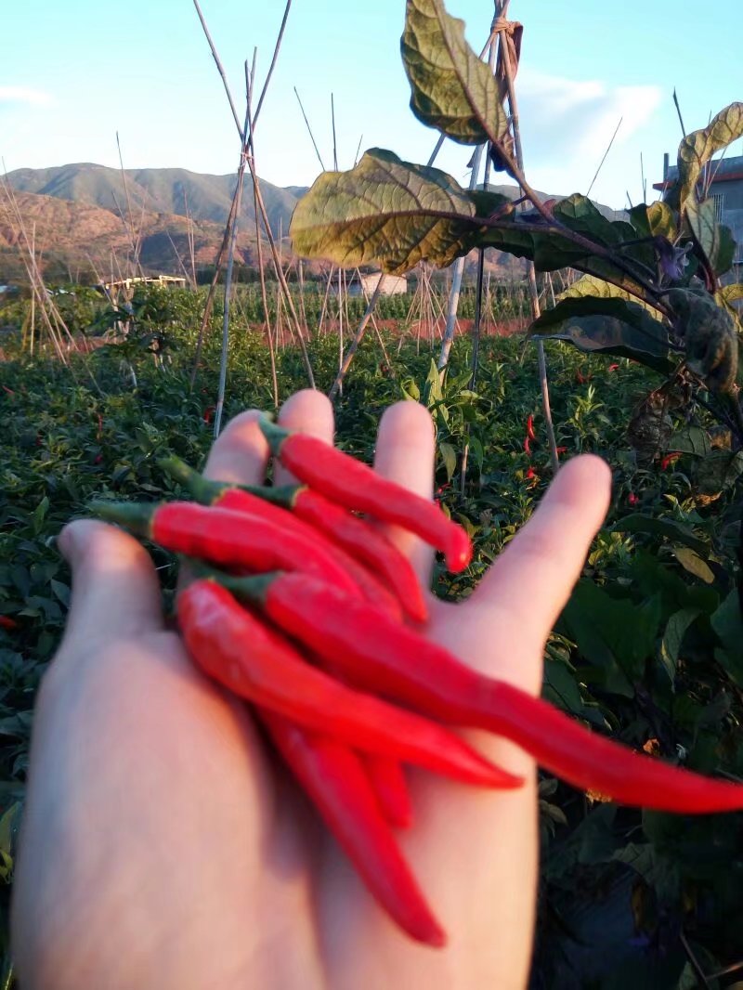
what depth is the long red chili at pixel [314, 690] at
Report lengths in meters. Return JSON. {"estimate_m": 0.273}
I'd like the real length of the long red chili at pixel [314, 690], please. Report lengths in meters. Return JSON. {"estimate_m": 0.100}
